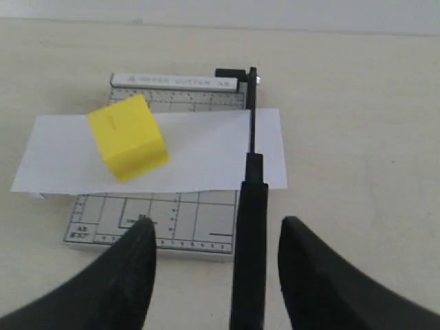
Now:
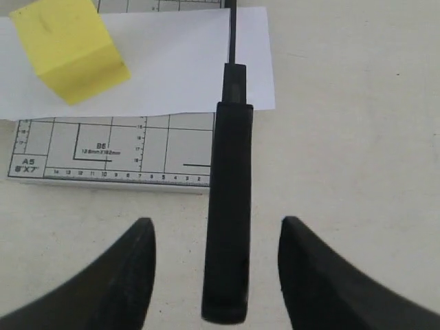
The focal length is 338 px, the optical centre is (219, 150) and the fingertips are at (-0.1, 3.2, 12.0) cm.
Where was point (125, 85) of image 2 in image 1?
[165, 168]
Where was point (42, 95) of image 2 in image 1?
[99, 175]
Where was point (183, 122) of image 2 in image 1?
[211, 197]
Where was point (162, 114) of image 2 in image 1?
[193, 191]
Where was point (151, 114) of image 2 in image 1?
[184, 191]
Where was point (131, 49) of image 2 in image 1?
[172, 140]
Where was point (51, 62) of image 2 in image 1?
[115, 150]
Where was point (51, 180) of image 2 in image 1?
[98, 245]
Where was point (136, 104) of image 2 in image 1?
[173, 183]
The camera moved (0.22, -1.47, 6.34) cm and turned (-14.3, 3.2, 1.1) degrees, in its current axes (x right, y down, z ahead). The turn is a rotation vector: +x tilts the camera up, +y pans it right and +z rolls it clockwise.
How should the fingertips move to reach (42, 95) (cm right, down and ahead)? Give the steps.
In image 1: (99, 175)
Lens distortion: small
Without the rotation = (99, 175) rotated by (14.3, -3.2, -1.1) degrees = (75, 92)
Disparity in x = 75 − 42 = 33 px
Pixels from centre = 75 − 219 = -144 px
Depth = (focal length × move right − pixels from centre × move ahead) / disparity = (338 × 0.22 − (-144) × 6.34) / 33 = (74.36 − (-912.96)) / 33 = 987.32 / 33 = 29.9 cm
Right of the camera ≈ -15.5 cm
Down from the camera ≈ -4.8 cm
Offset = (right, down, depth) − fingertips = (-15.5, -4.8, 29.9) − (-0.1, 3.2, 12.0) = (-15.4, -8.0, 17.9) cm
Would the fingertips close on that exact spot? no
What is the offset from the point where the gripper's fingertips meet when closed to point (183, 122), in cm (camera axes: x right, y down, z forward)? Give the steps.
In image 1: (211, 197)
Lens distortion: small
Without the rotation = (211, 197) rotated by (14.3, -3.2, -1.1) degrees = (192, 113)
Disparity in x = 192 − 183 = 9 px, too small to triangulate
Depth ≈ 30.1 cm
Right of the camera = (x − centre x) × depth / focal length = (183 − 219) × 30.1 / 338 = -3.2 cm
Down from the camera = (y − centre y) × depth / focal length = (122 − 150) × 30.1 / 338 = -2.5 cm
Offset = (right, down, depth) − fingertips = (-3.2, -2.5, 30.1) − (-0.1, 3.2, 12.0) = (-3.1, -5.7, 18.1) cm
Would the fingertips close on that exact spot? no
